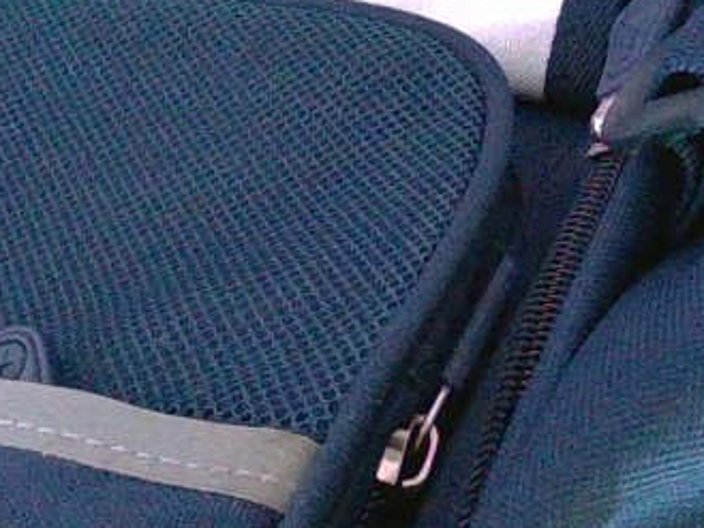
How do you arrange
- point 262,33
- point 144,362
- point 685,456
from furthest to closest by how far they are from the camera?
point 262,33 → point 144,362 → point 685,456

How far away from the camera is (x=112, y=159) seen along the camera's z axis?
15.2 centimetres

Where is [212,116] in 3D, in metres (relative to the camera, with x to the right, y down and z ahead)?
(-0.024, -0.026, 0.154)

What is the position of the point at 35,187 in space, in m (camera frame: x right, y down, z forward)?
(-0.054, -0.013, 0.152)

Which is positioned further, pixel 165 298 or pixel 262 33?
pixel 262 33

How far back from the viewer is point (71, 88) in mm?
164

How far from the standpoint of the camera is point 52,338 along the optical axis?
135 millimetres

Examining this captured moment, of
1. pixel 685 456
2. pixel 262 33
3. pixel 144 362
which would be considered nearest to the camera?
pixel 685 456

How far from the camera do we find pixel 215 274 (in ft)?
0.45

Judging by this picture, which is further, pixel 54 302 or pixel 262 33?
pixel 262 33

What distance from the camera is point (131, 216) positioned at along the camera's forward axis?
14.5cm

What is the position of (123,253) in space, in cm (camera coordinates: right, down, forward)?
(-3.7, -0.1, 14.1)

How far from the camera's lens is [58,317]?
0.447ft

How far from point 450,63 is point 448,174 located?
0.078ft

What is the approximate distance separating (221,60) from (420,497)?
8.9 cm

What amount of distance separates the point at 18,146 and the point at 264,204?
49 millimetres

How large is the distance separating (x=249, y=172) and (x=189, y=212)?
12 millimetres

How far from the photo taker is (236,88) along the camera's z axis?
0.511 ft

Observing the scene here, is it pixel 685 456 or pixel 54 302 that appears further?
pixel 54 302

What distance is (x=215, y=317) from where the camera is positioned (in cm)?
13.3

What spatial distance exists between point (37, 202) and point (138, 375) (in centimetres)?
4.0

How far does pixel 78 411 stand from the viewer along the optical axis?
0.417 ft

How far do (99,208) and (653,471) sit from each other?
101 millimetres
